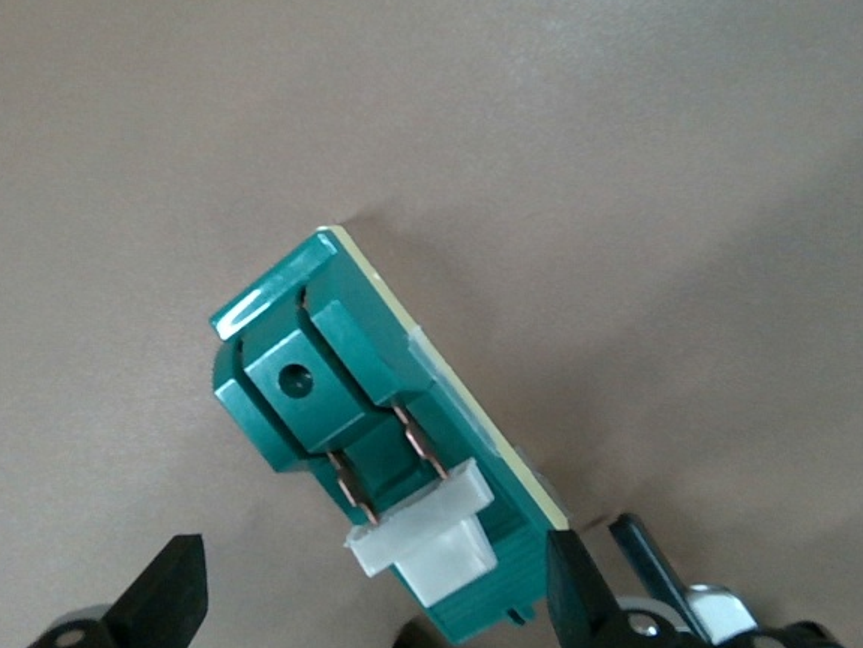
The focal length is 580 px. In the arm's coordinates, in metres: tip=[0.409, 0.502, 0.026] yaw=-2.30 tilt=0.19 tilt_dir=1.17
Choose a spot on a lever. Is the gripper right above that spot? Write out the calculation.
Lever: at (439, 548)
Going straight down, the gripper lands at: (377, 542)
Gap right in the picture ≈ 0.020 m
Gap up in the picture ≈ 0.011 m
Picture right, in the arm's axes = (cos(yaw), sin(yaw)) = (cos(-2.30), sin(-2.30)) = (-0.666, -0.746)
Picture up, in the arm's axes = (-sin(yaw), cos(yaw)) = (0.746, -0.666)
Move = gap right · picture right + gap up · picture up = 0.020 · (-0.666, -0.746) + 0.011 · (0.746, -0.666) = (-0.005, -0.022) m
Target = tip + move = (0.409, 0.502) + (-0.005, -0.022) = (0.404, 0.480) m
Length of the move = √((-0.005)² + (-0.022)²) = 0.023 m
Lined up (within 0.02 m)? 0.023 ≥ 0.02, so no
